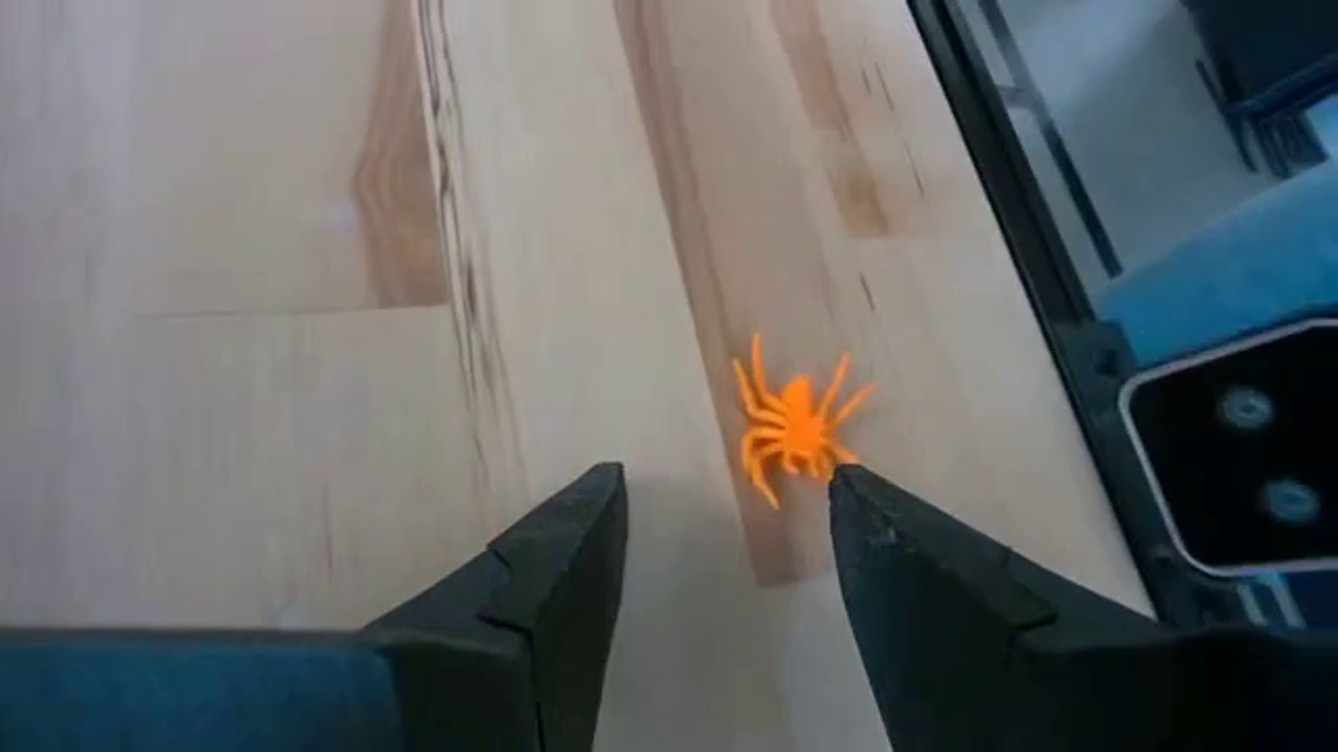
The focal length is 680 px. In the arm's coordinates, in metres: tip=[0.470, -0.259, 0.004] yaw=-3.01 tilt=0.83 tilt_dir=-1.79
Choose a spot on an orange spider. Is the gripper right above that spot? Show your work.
Orange spider: at (795, 427)
Where the gripper would land: (713, 511)
Error right in the image ≈ 0.016 m
Error up in the image ≈ 0.017 m
Image right, in the arm's axes = (cos(yaw), sin(yaw)) = (cos(-3.01), sin(-3.01)) = (-0.991, -0.131)
Image up, in the arm's axes = (-sin(yaw), cos(yaw)) = (0.131, -0.991)
Move = error right × image right + error up × image up = 0.016 × (-0.991, -0.131) + 0.017 × (0.131, -0.991) = (-0.014, -0.019) m
Target = tip + move = (0.470, -0.259) + (-0.014, -0.019) = (0.456, -0.278) m
Length of the move = √((-0.014)² + (-0.019)²) = 0.024 m
Lined up (within 0.02 m)? 0.024 ≥ 0.02, so no
